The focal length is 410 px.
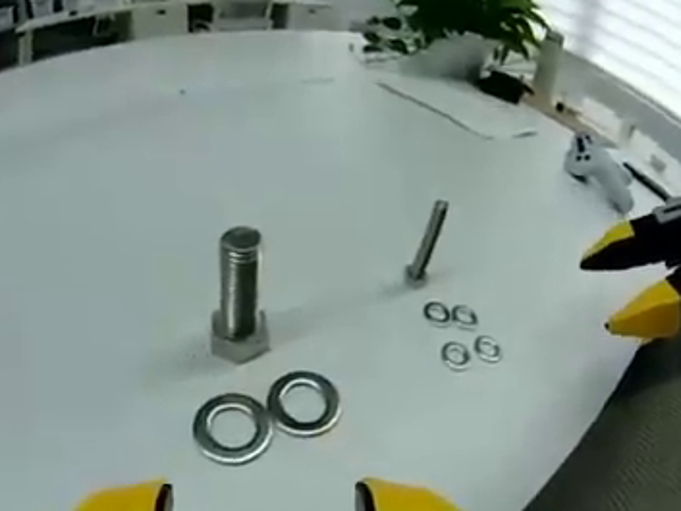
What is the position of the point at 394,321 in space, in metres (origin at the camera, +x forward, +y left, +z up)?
(0.243, -0.033, -0.039)

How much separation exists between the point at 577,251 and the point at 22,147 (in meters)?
0.613

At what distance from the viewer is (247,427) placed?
0.562 feet

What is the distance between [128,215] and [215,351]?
14.8cm

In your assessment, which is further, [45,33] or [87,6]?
[45,33]

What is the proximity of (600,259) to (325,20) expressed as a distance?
3.192 m

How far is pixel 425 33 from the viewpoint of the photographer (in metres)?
0.824

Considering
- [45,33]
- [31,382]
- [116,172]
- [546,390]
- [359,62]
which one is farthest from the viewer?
[45,33]

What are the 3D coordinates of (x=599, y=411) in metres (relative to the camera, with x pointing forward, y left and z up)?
(0.217, -0.177, -0.093)

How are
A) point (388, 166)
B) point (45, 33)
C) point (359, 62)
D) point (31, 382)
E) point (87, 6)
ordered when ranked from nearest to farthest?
point (31, 382) < point (388, 166) < point (359, 62) < point (87, 6) < point (45, 33)

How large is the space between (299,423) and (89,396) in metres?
0.105

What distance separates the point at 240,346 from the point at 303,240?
110 mm

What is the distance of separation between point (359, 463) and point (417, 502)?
0.092 metres

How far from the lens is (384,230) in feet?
1.034

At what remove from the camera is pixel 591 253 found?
25.6 centimetres

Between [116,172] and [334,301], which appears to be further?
[116,172]

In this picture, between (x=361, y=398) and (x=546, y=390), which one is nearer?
(x=361, y=398)

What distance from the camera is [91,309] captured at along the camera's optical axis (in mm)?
204

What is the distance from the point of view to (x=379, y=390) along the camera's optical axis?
0.202 metres

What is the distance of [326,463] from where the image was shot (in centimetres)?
16.5

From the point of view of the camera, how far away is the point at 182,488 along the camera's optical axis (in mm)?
141

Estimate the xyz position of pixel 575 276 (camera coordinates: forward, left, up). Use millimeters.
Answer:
(331, -219, -12)

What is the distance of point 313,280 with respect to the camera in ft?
0.843
